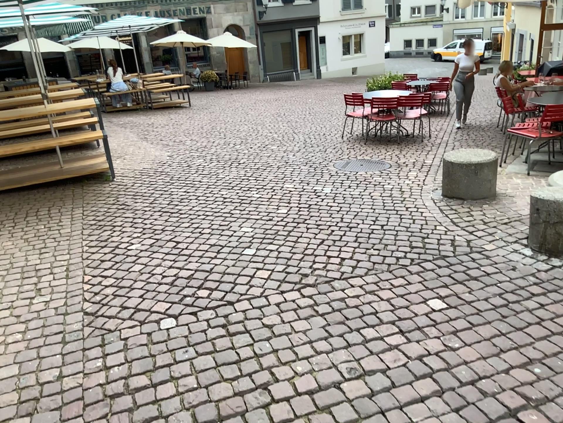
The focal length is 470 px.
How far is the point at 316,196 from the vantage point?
484 centimetres

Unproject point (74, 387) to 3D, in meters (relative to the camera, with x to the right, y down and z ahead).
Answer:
(-0.95, 0.83, 2.19)

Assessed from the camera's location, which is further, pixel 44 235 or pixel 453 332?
pixel 44 235

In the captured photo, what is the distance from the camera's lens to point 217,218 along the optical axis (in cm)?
429

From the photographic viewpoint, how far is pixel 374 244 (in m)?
3.57

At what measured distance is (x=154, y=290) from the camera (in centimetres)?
302

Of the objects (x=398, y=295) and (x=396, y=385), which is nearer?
(x=396, y=385)

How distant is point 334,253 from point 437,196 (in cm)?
179

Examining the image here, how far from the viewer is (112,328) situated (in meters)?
2.63

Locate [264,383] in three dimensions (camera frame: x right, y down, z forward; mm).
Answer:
(-58, 779, 2121)

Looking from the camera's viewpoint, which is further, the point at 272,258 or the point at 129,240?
the point at 129,240

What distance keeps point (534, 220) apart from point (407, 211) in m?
1.20

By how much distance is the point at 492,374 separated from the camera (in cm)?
209

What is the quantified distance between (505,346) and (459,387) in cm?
44

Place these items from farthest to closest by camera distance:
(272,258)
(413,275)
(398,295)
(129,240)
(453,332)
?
(129,240), (272,258), (413,275), (398,295), (453,332)

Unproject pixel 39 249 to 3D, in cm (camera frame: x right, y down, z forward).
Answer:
(-194, 30, 382)

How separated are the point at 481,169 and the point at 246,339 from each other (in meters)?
3.04

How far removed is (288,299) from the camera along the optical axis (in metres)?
2.83

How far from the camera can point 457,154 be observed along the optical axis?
4.57 meters

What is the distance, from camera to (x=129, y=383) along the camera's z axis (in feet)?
7.17

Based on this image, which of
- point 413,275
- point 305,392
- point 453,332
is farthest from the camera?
point 413,275

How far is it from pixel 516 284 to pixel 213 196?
10.1 feet

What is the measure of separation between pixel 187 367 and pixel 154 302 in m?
0.74
